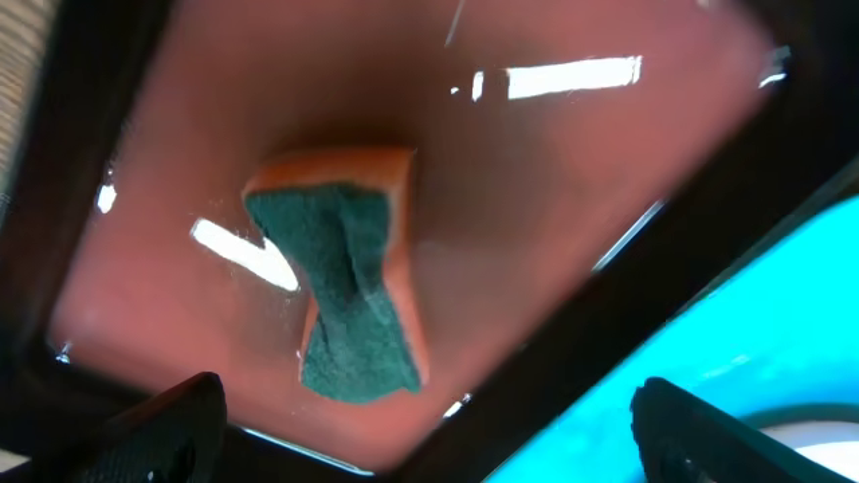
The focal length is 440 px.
### Which way, up or down in its own camera frame, should the end effector shift to point directly at the sponge located at (326, 196)?
Up.

### How far ahead of your fingertips is the sponge located at (326, 196), counting only the way the gripper faces (centimeters)?
4.9 cm.

### Is the sponge located at (326, 196) to the gripper's left or to its right?
Left.

